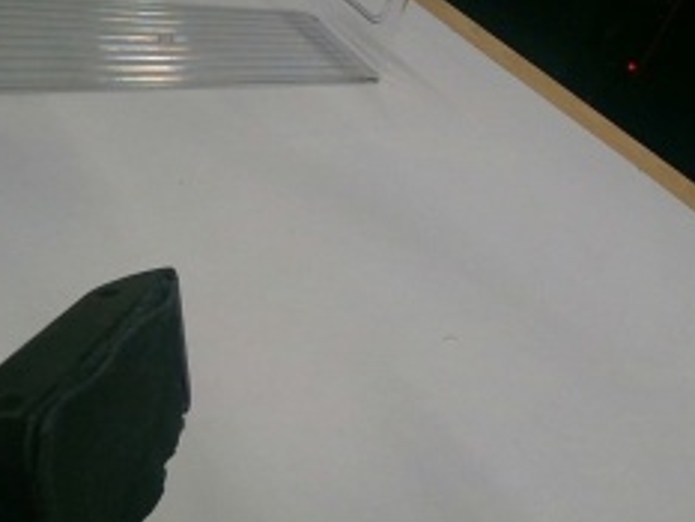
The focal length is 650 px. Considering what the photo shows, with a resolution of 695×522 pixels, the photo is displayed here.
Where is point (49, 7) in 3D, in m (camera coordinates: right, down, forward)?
(-0.158, -0.135, 0.357)

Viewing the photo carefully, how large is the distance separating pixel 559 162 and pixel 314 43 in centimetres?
17.6

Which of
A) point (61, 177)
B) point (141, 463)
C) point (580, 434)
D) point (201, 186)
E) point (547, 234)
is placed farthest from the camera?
point (547, 234)

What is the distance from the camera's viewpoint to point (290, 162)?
0.315 metres

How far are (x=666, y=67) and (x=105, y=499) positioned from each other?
1.932m

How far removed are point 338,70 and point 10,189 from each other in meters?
0.217

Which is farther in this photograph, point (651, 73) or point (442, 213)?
point (651, 73)

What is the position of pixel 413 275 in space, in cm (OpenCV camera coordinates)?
(2.9, 0.6, 27.6)

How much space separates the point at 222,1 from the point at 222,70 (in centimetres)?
9.3

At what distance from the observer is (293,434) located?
7.97 inches

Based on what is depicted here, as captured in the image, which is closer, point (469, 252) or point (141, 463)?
point (141, 463)

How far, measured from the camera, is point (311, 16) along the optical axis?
1.496 feet

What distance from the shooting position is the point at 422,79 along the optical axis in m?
0.435

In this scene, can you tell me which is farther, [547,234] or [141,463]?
[547,234]

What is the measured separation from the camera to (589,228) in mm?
353

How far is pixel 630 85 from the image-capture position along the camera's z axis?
179.5 cm

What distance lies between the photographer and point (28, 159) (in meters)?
0.263

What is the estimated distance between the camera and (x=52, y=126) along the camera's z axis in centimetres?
28.3

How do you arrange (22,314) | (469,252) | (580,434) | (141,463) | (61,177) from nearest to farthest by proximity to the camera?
(141,463)
(22,314)
(580,434)
(61,177)
(469,252)

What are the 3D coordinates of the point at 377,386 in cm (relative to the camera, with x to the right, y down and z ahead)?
(1.1, 4.4, 22.6)

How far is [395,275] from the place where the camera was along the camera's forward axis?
0.273 meters

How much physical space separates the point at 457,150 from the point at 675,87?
62.06 inches

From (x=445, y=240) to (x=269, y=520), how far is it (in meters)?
0.163
